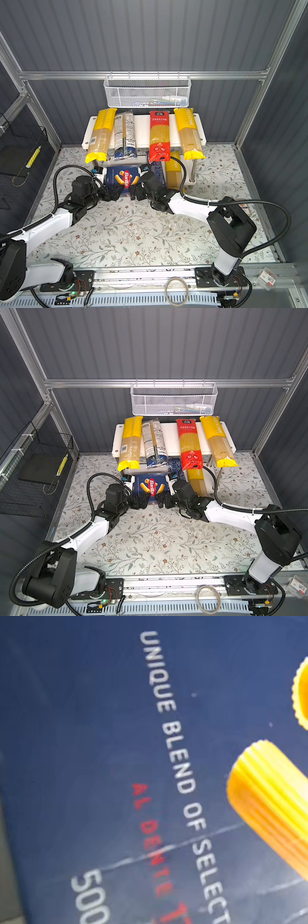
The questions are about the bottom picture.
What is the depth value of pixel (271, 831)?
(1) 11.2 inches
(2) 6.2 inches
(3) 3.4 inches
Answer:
3
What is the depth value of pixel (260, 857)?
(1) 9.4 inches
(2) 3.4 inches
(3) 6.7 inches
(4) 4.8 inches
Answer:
2
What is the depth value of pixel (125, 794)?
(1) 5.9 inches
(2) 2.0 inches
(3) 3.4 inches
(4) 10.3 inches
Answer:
3
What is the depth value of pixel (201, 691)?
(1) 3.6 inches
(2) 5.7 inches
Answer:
1
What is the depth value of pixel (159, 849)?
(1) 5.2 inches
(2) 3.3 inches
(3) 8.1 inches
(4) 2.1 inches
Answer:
2
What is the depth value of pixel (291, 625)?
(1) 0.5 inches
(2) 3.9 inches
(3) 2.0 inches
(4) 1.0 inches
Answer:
2
